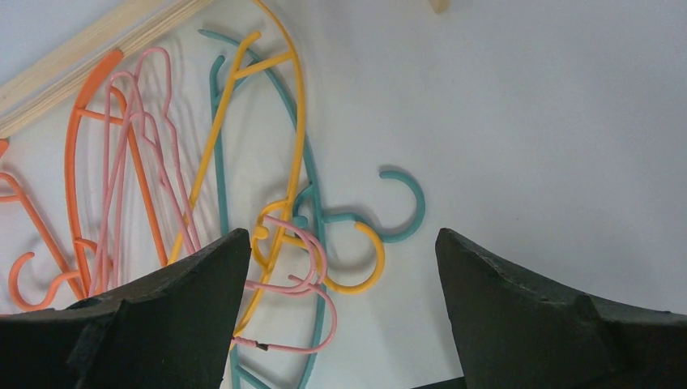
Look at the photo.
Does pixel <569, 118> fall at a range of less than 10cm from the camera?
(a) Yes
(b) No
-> b
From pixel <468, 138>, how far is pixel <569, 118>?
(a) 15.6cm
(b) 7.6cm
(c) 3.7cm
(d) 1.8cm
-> b
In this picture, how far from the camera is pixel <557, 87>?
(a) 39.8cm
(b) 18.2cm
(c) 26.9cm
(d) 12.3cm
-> c
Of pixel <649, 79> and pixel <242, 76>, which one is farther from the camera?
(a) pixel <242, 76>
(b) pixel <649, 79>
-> a
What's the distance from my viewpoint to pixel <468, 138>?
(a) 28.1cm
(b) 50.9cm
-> a
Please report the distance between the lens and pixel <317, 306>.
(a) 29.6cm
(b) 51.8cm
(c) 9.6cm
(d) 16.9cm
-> a
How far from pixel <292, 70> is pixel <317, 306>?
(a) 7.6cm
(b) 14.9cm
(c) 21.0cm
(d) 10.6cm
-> c
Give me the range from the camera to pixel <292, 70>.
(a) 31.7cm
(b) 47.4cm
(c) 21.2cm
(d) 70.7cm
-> a
